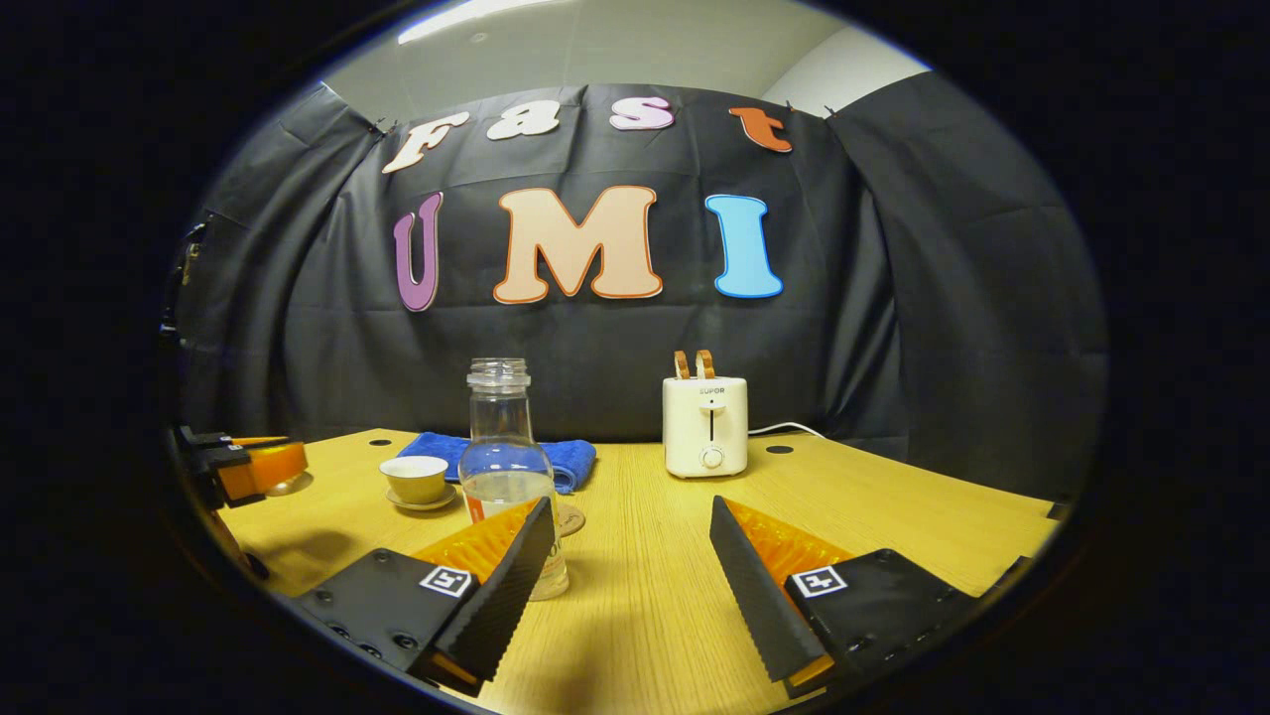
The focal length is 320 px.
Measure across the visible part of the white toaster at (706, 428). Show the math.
True size ~ 13.2 cm
Opposite edges: (662, 428), (748, 428)
Size in the image = 748 - 662 = 86 px
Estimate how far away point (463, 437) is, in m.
0.716
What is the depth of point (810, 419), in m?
0.683
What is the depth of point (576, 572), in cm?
21.9
